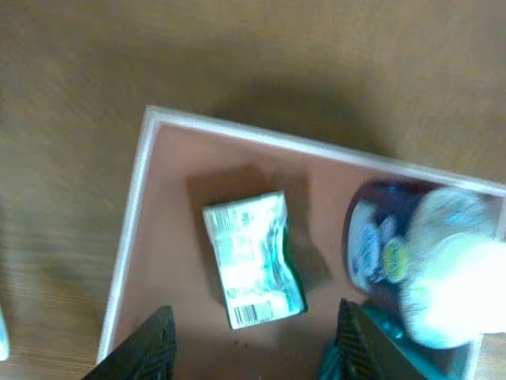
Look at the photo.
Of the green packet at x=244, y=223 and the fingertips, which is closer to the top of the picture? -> the green packet at x=244, y=223
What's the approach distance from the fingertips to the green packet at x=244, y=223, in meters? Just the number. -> 0.134
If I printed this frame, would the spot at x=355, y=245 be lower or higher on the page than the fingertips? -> higher
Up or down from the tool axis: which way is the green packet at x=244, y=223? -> down
